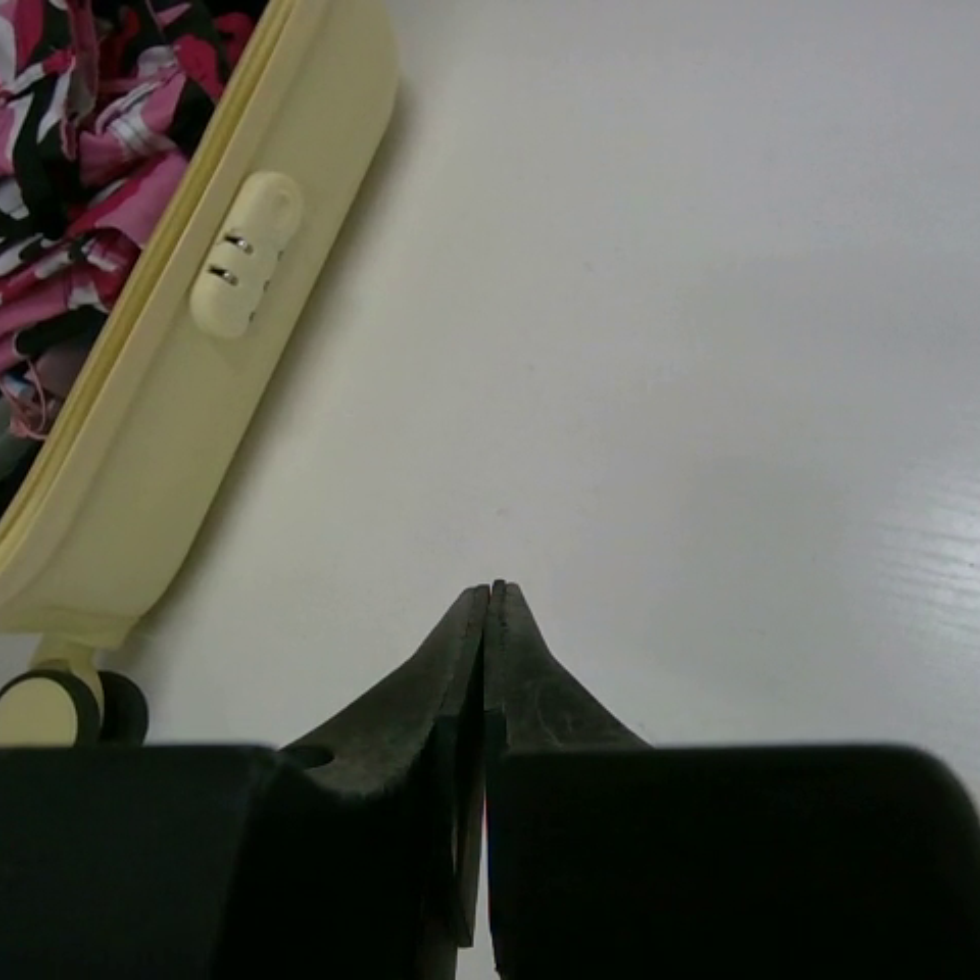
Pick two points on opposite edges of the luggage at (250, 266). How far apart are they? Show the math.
True size ≈ 34.6 cm
Edges: (1, 632), (396, 54)
Size in pixels = √((396 - 1)² + (632 - 54)²) = 700 px
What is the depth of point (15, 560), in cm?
32.2
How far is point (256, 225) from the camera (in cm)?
36.4
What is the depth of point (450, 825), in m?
0.045
